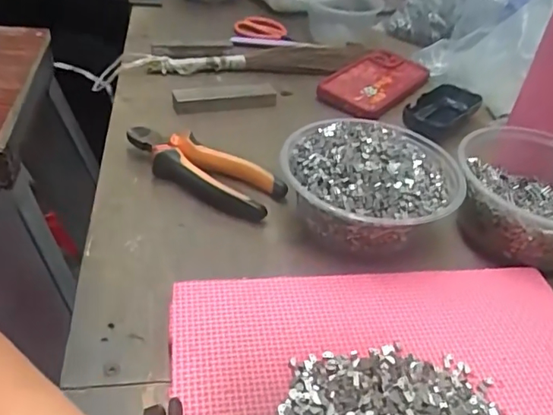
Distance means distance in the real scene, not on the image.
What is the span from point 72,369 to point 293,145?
21.7cm

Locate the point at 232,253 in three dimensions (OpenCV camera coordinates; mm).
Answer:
(-33, 34, 382)

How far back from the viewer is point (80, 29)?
0.96 metres

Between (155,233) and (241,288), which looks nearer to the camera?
(241,288)

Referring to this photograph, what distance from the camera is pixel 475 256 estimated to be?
1.369ft

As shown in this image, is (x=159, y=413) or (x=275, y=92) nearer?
(x=159, y=413)

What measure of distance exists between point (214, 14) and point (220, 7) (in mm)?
22

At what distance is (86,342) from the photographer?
1.017 feet

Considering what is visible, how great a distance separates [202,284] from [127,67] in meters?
0.35

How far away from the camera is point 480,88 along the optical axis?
1.938ft

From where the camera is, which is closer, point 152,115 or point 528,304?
point 528,304

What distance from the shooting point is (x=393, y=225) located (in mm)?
344

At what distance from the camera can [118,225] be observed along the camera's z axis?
39.4 centimetres

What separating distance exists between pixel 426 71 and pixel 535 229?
1.122 ft

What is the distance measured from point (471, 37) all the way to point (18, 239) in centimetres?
60.6

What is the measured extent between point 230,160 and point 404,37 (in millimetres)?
444

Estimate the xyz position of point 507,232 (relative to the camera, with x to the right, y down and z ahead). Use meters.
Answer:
(0.169, 0.019, 0.376)

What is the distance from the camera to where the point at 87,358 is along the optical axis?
301 millimetres

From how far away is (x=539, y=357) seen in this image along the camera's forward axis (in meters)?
0.32

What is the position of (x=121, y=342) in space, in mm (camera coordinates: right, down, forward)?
(-94, 82, 313)

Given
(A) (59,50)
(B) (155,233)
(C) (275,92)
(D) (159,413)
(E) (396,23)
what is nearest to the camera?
(D) (159,413)

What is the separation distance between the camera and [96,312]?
1.084ft

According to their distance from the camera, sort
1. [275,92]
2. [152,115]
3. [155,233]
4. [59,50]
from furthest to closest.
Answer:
[59,50]
[275,92]
[152,115]
[155,233]
